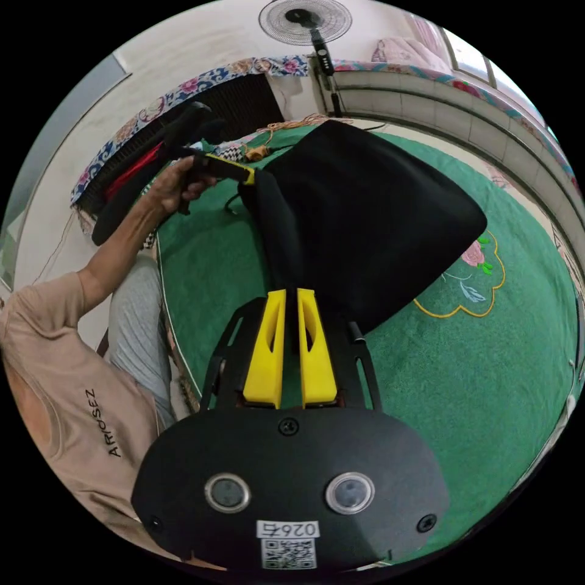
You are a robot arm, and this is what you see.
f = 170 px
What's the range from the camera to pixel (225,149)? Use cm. 49.0 centimeters.
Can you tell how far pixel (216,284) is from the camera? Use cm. 28.0 centimeters.
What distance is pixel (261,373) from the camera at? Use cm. 6.8 centimeters.
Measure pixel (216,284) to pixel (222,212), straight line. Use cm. 22.4 centimeters.
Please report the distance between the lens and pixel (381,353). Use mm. 169 millimeters.
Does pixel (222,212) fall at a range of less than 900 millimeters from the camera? Yes.
